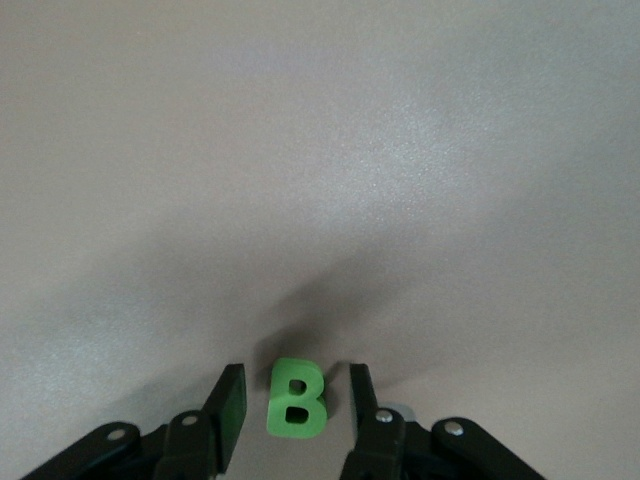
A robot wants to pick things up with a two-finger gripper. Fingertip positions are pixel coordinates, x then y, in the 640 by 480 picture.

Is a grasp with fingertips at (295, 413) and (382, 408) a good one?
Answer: No

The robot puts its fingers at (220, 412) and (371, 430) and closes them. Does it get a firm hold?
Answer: Yes

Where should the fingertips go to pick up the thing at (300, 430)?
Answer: [[244, 393], [352, 395]]

